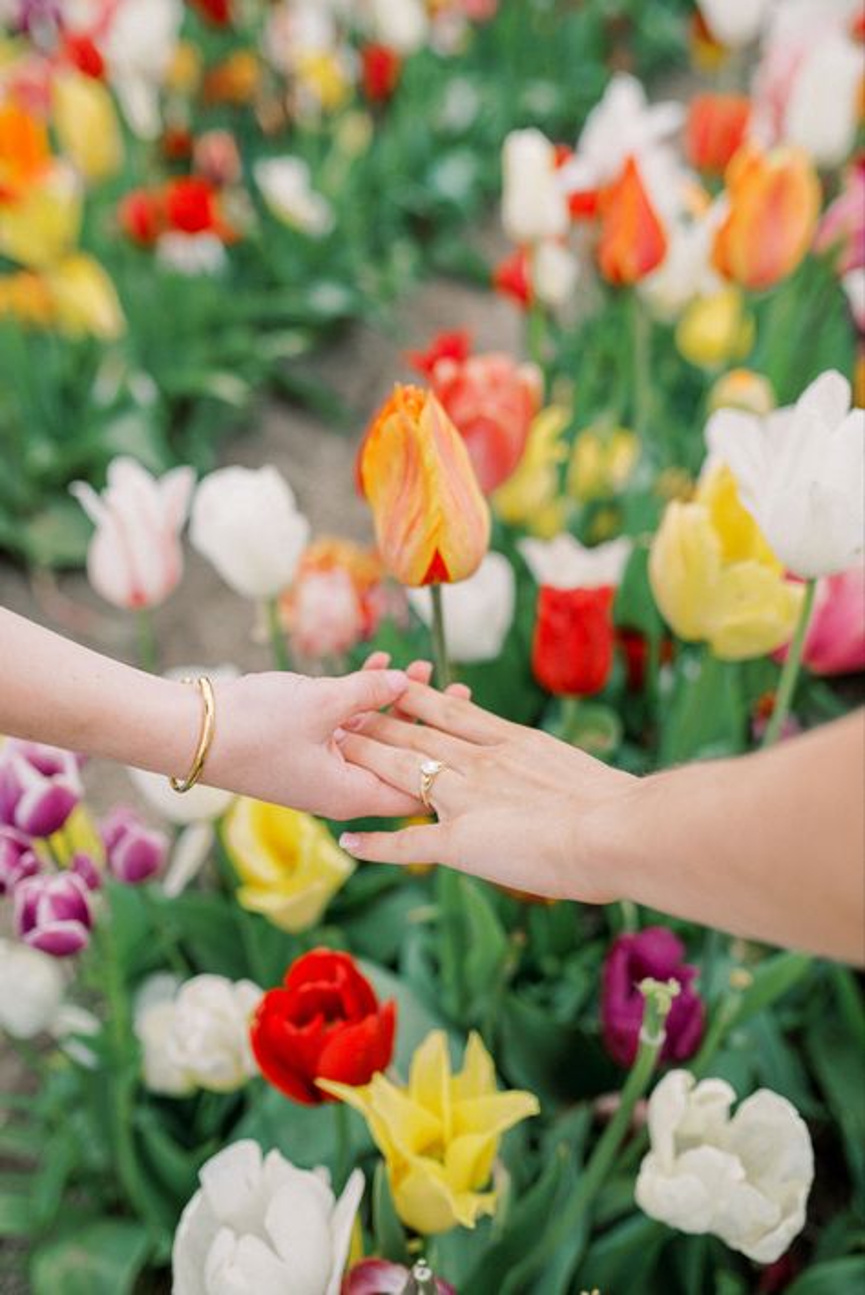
Measured from the camera, the white tulip located at <727, 1166> is 89.9cm away.
The estimated depth of the yellow tulip located at <438, 1133> from the camera is 92.3cm.
The gold bangle located at <203, 735> appears at a camera distance of 93.8cm.
Looking at the spot at <699, 818> and the spot at <159, 746>, the one further back is the spot at <159, 746>.
